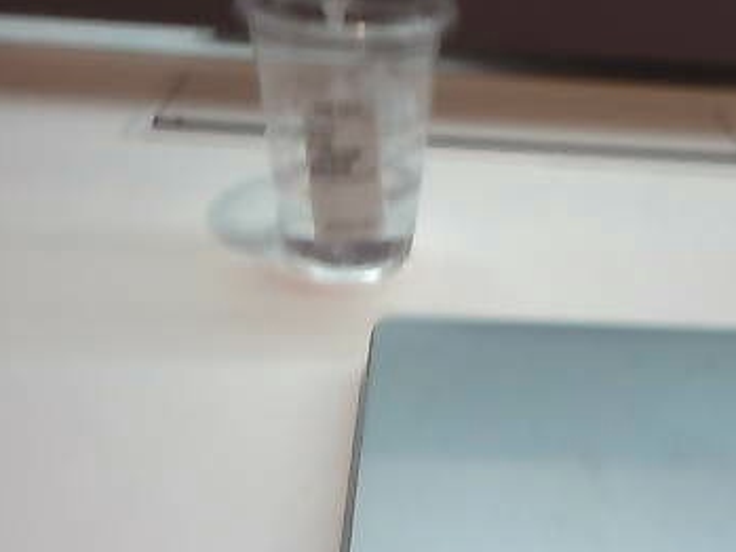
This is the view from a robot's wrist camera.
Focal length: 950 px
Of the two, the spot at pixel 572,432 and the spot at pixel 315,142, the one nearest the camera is the spot at pixel 572,432.
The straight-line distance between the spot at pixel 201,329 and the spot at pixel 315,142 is 3.7 inches.
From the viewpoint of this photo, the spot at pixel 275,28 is 15.5 inches away.
